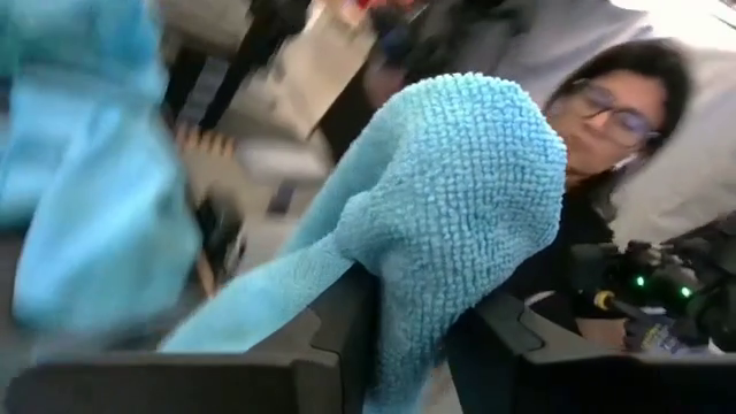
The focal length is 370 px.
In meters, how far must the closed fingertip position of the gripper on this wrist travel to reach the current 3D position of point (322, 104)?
3.476

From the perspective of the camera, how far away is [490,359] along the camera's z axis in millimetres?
69

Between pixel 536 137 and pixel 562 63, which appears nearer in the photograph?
pixel 536 137

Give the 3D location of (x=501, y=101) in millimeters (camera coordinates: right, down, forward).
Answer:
(28, -24, 81)

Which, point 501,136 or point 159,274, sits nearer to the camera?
point 501,136

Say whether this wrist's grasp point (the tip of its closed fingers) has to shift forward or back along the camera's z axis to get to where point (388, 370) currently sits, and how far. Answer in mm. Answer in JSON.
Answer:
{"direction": "back", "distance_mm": 22}

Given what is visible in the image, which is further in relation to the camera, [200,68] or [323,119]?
[323,119]

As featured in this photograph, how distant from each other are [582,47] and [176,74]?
2459mm

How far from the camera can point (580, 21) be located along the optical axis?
227.9cm

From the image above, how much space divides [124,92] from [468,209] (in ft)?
1.678

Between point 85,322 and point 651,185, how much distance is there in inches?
81.07

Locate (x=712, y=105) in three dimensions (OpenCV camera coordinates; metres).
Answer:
(1.453, -0.451, 1.571)

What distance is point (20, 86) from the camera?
35.4 cm

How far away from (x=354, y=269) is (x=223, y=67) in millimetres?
732

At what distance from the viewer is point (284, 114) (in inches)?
108.50

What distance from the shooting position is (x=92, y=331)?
0.264 m

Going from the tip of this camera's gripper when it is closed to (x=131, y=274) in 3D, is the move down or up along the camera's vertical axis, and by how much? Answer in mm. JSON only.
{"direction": "down", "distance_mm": 29}

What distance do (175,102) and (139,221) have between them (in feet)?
1.692

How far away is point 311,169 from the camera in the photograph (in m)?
0.871

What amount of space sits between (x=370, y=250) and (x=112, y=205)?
0.977 ft

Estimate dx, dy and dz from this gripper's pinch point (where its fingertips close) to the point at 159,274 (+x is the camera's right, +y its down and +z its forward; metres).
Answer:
(-0.182, 0.032, 0.191)

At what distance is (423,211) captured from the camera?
0.256 ft

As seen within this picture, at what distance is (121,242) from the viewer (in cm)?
27.8

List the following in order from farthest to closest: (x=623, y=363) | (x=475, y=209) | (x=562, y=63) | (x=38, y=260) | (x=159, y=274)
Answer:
(x=562, y=63), (x=159, y=274), (x=38, y=260), (x=475, y=209), (x=623, y=363)

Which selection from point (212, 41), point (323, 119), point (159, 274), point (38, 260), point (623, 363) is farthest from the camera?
point (323, 119)

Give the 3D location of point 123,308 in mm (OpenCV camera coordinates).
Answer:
(-182, 72, 272)

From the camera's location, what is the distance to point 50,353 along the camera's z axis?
0.803 ft
